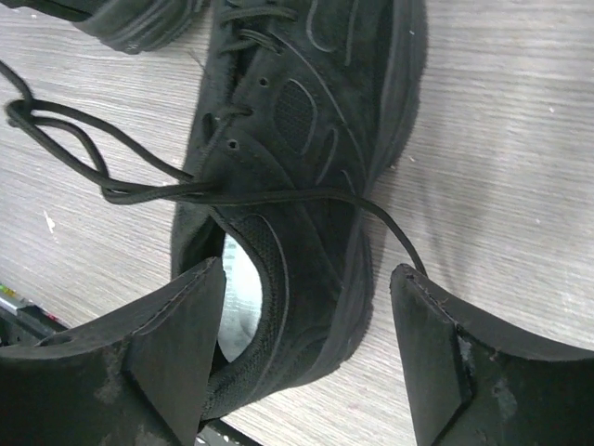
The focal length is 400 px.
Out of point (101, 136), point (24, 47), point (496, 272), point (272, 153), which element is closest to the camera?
point (272, 153)

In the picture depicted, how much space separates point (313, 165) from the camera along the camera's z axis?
0.549 ft

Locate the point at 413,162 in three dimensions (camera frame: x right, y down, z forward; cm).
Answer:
(6.4, -3.4, 21.9)

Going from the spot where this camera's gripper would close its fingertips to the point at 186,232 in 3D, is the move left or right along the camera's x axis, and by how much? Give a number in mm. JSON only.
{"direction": "left", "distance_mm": 53}

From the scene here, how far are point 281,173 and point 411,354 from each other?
0.274ft

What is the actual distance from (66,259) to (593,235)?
1.399 feet

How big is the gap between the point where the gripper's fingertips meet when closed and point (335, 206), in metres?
0.039

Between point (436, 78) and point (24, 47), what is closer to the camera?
point (436, 78)

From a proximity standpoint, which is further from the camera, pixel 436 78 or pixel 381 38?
pixel 436 78

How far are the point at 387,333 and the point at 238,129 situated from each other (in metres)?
0.154

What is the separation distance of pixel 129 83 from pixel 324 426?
0.296 m

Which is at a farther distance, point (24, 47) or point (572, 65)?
point (24, 47)

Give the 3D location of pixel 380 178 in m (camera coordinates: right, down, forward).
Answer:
(0.048, -0.025, 0.230)

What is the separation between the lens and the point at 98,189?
0.365 m

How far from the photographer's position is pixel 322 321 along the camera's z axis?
18.9 cm

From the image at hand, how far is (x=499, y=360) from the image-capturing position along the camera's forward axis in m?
0.062

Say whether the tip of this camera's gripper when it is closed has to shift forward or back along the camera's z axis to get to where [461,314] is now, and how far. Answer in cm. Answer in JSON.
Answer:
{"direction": "back", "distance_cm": 5.8}

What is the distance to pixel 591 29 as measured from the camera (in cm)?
17.1

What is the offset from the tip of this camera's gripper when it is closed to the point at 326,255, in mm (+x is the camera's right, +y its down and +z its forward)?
(10, -3, 27)

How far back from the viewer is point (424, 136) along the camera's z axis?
214 mm

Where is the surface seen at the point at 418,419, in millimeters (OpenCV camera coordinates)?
(34, 55, 109)

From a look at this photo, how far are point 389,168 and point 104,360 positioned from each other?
0.613ft

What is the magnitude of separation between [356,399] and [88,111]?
1.036 ft

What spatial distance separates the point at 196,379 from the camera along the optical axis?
117mm

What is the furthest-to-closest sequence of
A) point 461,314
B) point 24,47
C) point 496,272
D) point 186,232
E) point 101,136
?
point 24,47 → point 101,136 → point 496,272 → point 186,232 → point 461,314

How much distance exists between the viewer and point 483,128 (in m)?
0.199

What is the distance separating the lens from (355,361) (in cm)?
25.5
